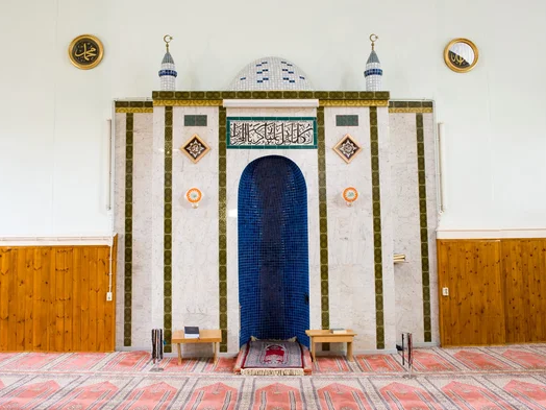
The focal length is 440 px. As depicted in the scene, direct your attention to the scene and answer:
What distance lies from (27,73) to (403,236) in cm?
526

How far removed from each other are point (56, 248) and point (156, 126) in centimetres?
195

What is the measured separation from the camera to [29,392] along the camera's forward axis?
12.9ft

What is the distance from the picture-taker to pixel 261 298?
18.6ft

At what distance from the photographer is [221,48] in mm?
5767

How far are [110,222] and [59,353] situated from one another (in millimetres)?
1658

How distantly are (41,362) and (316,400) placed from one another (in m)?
3.17

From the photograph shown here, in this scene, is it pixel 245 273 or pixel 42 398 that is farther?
pixel 245 273

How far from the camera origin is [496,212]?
5.73 meters

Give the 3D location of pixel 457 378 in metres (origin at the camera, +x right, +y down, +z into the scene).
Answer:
(1.79, 1.68, 4.27)

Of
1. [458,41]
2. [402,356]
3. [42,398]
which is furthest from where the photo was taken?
[458,41]

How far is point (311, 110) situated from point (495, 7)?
9.99ft

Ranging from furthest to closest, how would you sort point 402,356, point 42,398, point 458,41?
1. point 458,41
2. point 402,356
3. point 42,398

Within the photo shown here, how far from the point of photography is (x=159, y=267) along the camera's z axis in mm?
5058

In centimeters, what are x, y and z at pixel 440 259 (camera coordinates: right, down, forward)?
(210, 68, 553)

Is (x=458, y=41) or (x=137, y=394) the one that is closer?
(x=137, y=394)

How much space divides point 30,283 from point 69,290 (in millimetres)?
478

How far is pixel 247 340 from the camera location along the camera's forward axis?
5395 mm

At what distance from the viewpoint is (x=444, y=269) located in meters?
5.53

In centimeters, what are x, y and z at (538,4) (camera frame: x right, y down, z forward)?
(359, -271, 597)

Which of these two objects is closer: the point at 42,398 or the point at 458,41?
the point at 42,398

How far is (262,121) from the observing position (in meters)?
5.23

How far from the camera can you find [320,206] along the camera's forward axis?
519cm
